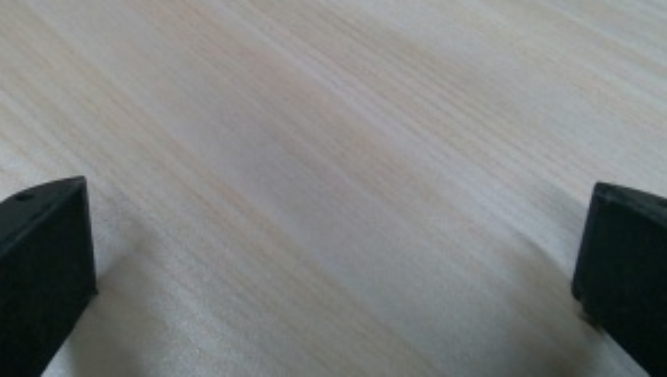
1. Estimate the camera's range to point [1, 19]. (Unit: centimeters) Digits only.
12
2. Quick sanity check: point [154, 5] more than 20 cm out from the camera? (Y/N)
N
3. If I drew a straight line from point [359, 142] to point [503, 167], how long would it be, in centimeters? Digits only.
3
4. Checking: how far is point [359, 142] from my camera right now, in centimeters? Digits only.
11
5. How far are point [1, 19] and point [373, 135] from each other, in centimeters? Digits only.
10
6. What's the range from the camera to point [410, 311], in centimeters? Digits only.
10
